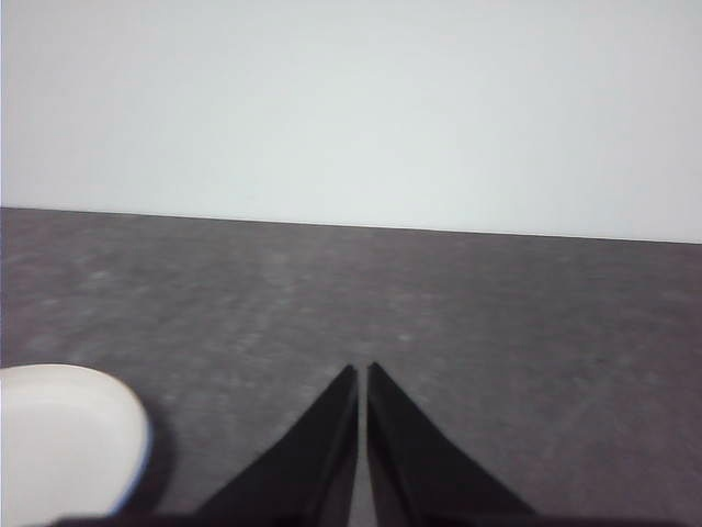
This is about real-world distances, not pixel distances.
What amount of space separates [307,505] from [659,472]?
389 mm

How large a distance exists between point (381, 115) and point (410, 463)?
66.1cm

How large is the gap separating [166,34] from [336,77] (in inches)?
9.69

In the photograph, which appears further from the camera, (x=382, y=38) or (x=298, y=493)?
(x=382, y=38)

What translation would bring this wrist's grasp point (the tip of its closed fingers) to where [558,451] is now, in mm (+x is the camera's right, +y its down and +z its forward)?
(151, 115, 257)

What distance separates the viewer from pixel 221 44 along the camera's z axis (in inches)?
27.03

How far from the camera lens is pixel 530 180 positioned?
70.2 centimetres

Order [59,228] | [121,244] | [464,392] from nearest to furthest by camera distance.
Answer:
[464,392] < [121,244] < [59,228]

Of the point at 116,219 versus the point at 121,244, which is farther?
the point at 116,219

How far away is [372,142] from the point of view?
2.341 feet

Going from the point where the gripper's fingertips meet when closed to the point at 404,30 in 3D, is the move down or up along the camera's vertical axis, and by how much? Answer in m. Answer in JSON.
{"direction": "up", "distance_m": 0.329}

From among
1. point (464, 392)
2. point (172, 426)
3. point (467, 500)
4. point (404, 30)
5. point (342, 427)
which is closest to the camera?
point (467, 500)

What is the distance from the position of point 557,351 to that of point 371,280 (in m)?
0.233

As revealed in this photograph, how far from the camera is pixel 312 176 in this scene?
2.466 ft

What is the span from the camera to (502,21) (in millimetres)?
618

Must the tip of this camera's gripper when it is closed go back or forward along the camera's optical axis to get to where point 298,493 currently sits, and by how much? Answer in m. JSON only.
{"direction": "back", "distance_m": 0.052}

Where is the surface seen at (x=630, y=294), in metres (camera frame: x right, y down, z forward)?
(0.316, 0.038, 0.582)

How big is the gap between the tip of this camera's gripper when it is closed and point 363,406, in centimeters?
31.4

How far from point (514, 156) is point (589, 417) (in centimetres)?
39.4

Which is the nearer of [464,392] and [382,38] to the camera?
[464,392]

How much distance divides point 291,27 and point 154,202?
36.3 centimetres

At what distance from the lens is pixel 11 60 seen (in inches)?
29.43

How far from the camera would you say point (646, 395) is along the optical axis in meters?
0.432

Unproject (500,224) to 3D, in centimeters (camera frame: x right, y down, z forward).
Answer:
(21.0, -5.6, 73.7)

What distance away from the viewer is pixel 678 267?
2.095 ft

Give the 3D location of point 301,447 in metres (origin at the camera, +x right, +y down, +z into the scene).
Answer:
(-0.010, 0.031, 0.083)

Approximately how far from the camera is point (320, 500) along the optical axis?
2.89 inches
